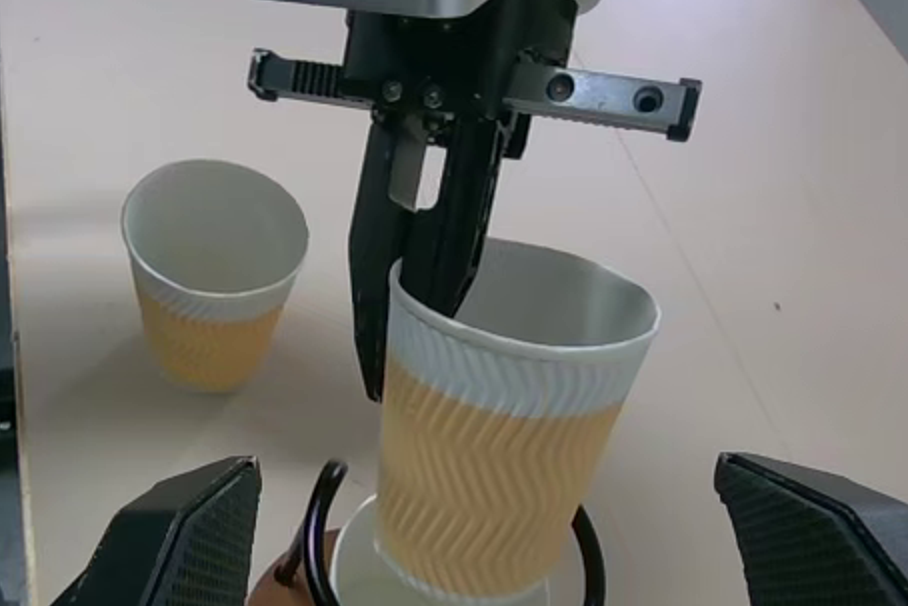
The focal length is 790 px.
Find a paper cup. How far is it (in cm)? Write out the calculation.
Pixel: (213, 233)
Edge pixels: (161, 365), (240, 166)
Size in the image = sqrt((240 - 161)^2 + (365 - 166)^2) = 214 px
Physical size ≈ 9.2 cm
Distance from the camera = focal length * physical size / size in the image = 790 * 9.2 / 214 = 34.0 cm
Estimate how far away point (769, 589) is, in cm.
9.2
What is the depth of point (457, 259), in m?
0.211
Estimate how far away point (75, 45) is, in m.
0.452
